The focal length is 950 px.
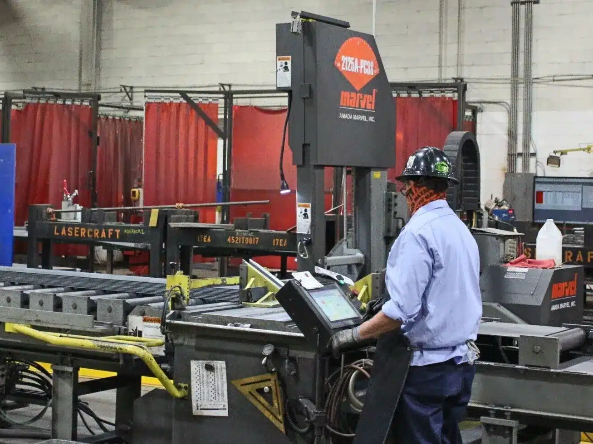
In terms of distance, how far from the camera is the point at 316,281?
373 cm

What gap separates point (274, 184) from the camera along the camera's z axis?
38.9 feet

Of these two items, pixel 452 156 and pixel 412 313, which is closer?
pixel 412 313

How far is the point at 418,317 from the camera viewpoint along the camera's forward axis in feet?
10.6

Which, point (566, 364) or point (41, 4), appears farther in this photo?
point (41, 4)

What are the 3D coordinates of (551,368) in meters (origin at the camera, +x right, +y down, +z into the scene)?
(0.95, 0.54, 3.58)

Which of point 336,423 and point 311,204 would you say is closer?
point 336,423

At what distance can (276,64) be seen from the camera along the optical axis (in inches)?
188

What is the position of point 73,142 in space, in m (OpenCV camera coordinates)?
(-3.08, -1.10, 12.98)

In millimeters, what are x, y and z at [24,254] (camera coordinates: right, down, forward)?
(-3741, 453, 12931)

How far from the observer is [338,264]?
481 cm

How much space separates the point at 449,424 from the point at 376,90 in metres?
2.34

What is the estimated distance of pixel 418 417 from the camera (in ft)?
10.6

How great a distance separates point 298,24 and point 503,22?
7704 mm

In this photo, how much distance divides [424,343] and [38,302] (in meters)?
2.13

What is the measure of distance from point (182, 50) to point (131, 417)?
944 cm

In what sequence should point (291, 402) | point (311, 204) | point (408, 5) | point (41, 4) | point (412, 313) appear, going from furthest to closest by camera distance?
point (41, 4), point (408, 5), point (311, 204), point (291, 402), point (412, 313)

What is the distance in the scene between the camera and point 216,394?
12.7ft

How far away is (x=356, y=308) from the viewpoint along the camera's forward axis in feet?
12.7

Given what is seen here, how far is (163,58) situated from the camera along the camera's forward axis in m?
14.0

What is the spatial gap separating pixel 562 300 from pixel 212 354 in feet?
6.49

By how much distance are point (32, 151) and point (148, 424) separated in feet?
31.1

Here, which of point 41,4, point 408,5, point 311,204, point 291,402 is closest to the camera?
point 291,402
